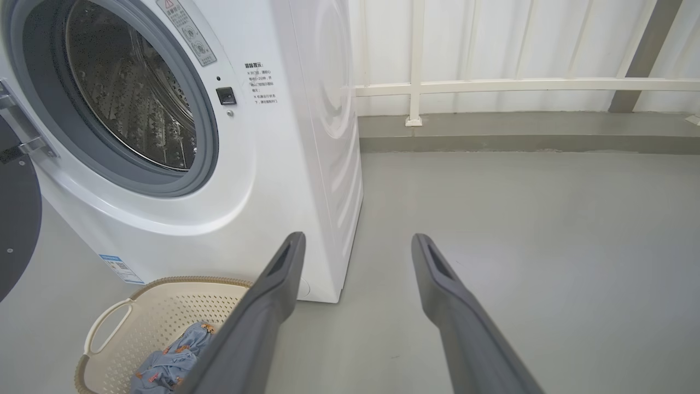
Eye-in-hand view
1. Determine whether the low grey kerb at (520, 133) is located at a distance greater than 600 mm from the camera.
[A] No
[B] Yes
[B] Yes
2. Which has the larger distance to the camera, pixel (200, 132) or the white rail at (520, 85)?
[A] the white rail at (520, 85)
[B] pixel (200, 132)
[A] the white rail at (520, 85)
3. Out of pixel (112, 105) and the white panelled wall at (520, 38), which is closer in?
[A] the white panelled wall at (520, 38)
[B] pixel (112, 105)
[B] pixel (112, 105)
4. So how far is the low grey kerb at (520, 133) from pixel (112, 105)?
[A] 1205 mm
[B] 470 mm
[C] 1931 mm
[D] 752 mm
[A] 1205 mm
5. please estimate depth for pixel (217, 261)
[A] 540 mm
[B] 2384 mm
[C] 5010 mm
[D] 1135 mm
[A] 540 mm
